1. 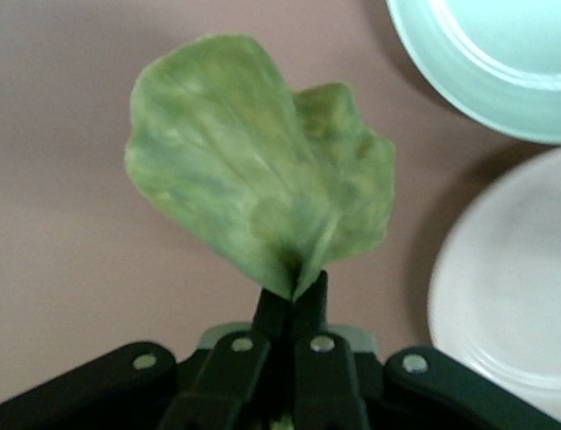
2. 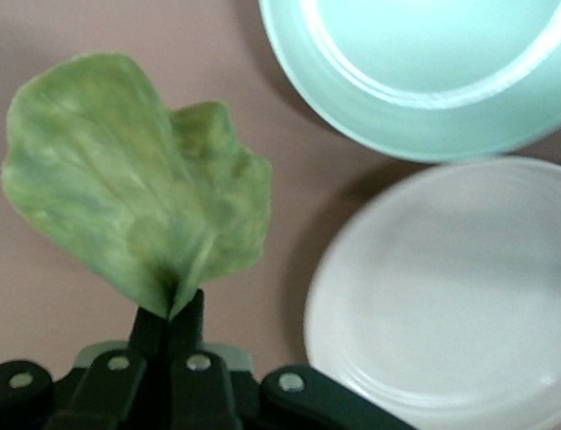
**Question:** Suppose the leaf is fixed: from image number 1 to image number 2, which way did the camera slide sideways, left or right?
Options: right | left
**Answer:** right

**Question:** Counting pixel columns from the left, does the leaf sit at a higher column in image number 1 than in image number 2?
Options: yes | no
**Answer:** yes

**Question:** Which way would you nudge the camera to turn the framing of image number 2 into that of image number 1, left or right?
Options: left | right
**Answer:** left

